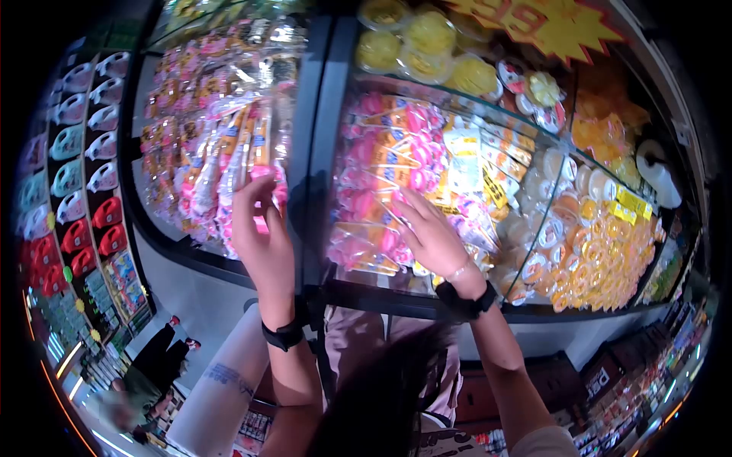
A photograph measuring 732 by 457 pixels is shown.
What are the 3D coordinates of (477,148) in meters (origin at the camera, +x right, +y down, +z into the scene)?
(0.204, -0.157, 0.381)

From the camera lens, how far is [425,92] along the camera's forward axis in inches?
14.64

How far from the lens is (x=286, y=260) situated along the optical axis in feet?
0.76

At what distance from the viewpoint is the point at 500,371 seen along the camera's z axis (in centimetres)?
27.8

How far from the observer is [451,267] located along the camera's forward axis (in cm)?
30.8

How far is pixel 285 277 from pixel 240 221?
7.5 centimetres

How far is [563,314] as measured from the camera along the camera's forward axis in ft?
1.45

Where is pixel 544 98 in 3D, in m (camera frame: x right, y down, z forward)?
(0.271, -0.206, 0.236)

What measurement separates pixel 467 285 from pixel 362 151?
290mm

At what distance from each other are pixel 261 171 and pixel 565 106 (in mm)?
542

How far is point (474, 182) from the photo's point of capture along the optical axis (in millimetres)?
406

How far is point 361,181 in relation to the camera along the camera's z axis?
17.95 inches

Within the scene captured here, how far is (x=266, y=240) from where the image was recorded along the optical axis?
0.22 meters

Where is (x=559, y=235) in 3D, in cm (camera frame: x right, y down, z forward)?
(38.9, 0.6, 35.7)

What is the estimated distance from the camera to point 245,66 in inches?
12.29

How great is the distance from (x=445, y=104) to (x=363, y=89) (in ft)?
0.56
